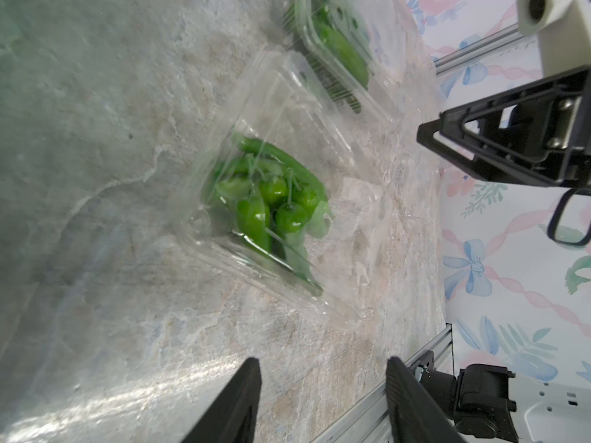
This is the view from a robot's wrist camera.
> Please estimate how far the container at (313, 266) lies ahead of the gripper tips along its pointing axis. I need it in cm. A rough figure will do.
About 14 centimetres
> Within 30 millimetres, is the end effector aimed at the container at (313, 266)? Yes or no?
No
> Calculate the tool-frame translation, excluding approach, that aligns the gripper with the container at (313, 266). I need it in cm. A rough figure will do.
Left 1 centimetre / down 6 centimetres
